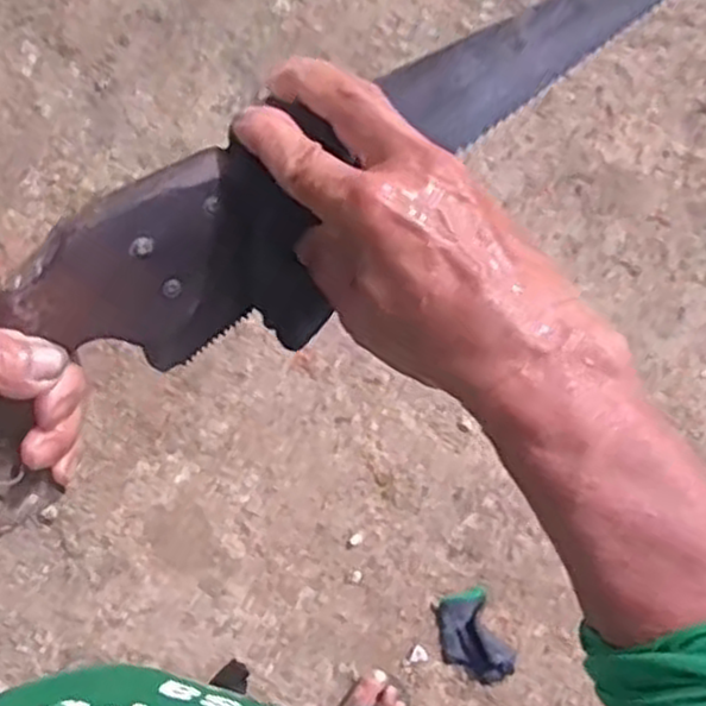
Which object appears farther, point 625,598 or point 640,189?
point 640,189

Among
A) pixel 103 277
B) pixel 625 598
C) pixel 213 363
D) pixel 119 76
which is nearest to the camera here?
pixel 625 598

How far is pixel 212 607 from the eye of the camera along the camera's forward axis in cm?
130.8

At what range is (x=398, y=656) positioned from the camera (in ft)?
4.430

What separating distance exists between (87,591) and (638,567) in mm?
1142

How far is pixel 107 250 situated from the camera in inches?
13.53

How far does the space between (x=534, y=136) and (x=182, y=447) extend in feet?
2.651

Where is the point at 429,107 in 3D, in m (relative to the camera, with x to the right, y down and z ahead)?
(0.032, -0.110, 0.420)

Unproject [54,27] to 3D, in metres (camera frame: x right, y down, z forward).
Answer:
(-0.534, -0.571, 1.564)

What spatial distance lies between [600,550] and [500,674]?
1.144 meters

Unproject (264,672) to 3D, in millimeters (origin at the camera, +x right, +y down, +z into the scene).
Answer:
(-137, 484, 1311)

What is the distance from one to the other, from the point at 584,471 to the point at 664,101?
1546 millimetres

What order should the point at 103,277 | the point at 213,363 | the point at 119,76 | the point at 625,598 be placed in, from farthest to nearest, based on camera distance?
the point at 119,76
the point at 213,363
the point at 103,277
the point at 625,598

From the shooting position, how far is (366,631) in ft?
4.424

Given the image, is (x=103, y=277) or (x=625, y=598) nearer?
(x=625, y=598)

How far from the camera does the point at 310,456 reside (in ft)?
4.558

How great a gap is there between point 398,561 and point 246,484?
0.869 ft

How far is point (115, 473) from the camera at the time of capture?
1334mm

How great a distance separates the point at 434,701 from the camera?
1.339 meters

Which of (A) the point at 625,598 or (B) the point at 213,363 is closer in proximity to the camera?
(A) the point at 625,598

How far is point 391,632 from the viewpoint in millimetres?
1359

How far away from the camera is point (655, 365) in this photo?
1.515 meters

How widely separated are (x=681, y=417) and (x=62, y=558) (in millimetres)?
1012
